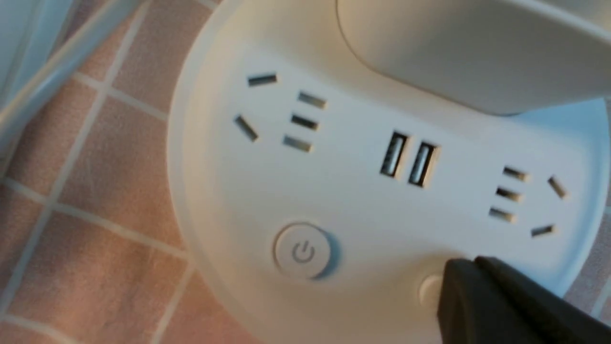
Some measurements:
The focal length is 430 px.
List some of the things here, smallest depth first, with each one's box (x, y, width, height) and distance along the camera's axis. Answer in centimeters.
- white plastic adapter: [337, 0, 274, 114]; 8.5 cm
- white round power strip: [168, 0, 441, 343]; 11.7 cm
- white cable: [0, 0, 143, 148]; 12.9 cm

